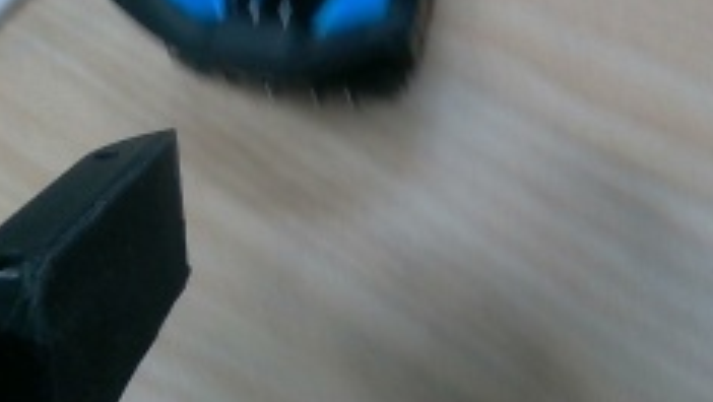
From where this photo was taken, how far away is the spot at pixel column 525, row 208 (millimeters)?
It's about 148 mm away.
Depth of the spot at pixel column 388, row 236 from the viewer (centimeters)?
Around 14.8 cm.
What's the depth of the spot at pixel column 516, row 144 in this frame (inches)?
The spot at pixel column 516, row 144 sits about 6.1 in away.
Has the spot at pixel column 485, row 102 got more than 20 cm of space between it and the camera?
No.
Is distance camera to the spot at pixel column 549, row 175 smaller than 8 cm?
No.
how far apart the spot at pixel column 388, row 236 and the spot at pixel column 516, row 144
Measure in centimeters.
The distance is about 3.8 cm.
